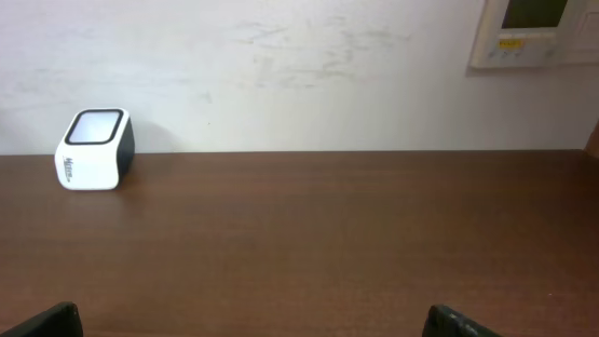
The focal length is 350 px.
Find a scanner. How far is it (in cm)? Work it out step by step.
Pixel: (94, 150)
Edge pixels: (56, 149), (134, 149)
Apparent size = 134 - 56 = 78 px
True size ≈ 11.6 cm
Distance from the camera = focal length · true size / apparent size = 350 · 11.6 / 78 = 52.1 cm
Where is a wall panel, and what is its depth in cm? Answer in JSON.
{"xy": [538, 30], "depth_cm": 51.8}
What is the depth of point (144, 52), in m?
0.559
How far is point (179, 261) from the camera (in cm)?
37.7
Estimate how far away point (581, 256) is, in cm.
37.0
